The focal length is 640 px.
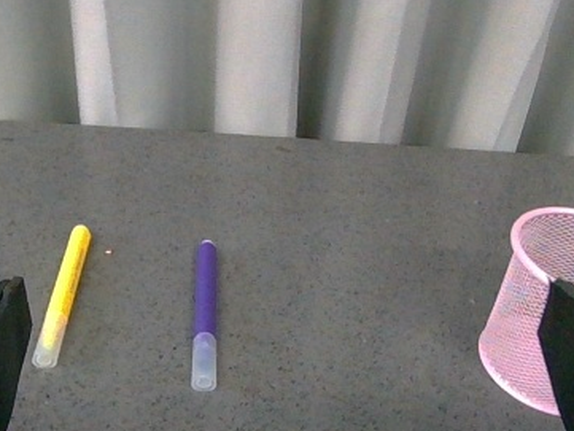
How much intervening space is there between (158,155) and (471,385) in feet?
1.183

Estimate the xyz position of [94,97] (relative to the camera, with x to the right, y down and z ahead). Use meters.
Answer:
(-0.201, -0.123, 0.641)

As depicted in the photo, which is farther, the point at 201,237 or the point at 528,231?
the point at 201,237

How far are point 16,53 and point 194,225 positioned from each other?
0.931 feet

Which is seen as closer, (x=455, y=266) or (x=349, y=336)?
(x=349, y=336)

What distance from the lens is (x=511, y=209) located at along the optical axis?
604 millimetres

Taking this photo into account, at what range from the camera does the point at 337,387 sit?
16.16 inches

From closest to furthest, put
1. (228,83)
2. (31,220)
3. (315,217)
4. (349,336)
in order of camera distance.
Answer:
(349,336), (31,220), (315,217), (228,83)

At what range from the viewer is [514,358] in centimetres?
40.6

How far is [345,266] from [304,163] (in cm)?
16.1

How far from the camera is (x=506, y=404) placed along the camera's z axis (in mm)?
415

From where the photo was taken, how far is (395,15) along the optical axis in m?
0.598

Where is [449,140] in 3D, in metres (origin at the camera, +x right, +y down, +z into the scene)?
(0.177, -0.083, 0.715)

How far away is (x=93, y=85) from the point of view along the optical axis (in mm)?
631

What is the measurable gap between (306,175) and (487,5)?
9.59 inches

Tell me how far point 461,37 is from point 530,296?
1.216 ft

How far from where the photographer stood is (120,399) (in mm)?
381

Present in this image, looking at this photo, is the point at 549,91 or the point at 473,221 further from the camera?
the point at 549,91

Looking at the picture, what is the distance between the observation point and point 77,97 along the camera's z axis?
27.13 inches

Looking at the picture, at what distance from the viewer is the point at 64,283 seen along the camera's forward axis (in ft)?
1.443

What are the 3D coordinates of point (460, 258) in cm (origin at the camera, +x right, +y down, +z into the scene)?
(13.9, 3.4, 53.4)

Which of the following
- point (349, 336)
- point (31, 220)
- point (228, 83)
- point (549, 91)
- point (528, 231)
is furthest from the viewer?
point (549, 91)

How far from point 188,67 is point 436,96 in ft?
0.892
